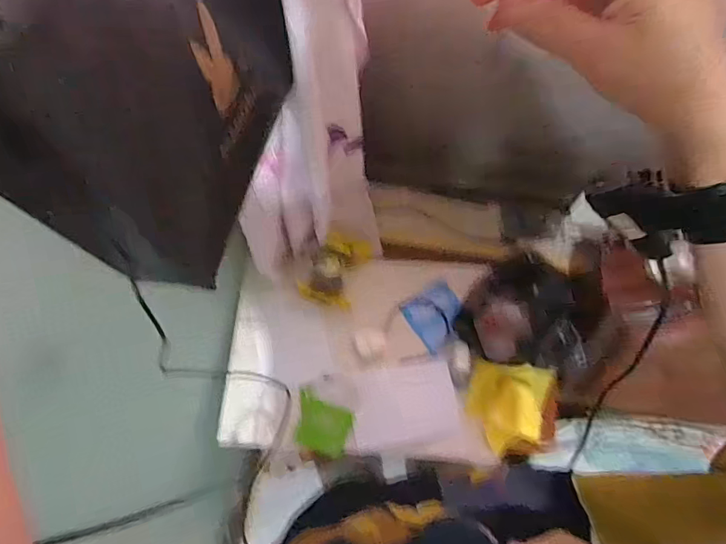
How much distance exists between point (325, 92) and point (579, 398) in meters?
0.836

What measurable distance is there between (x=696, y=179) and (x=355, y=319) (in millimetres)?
781

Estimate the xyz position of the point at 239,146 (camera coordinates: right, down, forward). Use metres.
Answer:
(-0.134, -0.136, 0.505)

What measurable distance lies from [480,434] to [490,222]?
1.592ft

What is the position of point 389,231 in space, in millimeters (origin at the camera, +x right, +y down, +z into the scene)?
(60, -91, 1056)

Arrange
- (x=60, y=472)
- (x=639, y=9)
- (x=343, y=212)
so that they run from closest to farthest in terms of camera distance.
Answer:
(x=639, y=9)
(x=60, y=472)
(x=343, y=212)

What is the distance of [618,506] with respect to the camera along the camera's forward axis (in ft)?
1.156

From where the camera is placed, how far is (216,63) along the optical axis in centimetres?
43.9

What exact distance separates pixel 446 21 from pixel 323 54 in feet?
1.187

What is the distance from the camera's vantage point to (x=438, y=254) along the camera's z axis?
1042mm

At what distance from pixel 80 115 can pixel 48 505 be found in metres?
0.462

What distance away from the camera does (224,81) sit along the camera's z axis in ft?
1.486

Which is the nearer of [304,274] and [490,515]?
[490,515]

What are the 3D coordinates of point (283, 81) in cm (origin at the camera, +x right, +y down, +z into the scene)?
(-9.9, -23.7, 57.9)

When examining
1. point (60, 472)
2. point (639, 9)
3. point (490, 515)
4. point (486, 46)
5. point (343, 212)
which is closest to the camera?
point (639, 9)

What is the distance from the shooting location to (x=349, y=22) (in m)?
0.590

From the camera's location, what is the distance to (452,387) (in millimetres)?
941

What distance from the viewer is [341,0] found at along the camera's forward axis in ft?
1.790

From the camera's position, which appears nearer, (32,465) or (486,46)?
(32,465)

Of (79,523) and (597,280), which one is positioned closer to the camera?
(79,523)

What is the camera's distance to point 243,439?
909mm

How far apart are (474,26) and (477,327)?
0.551m

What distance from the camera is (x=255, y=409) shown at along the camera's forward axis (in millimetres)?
926
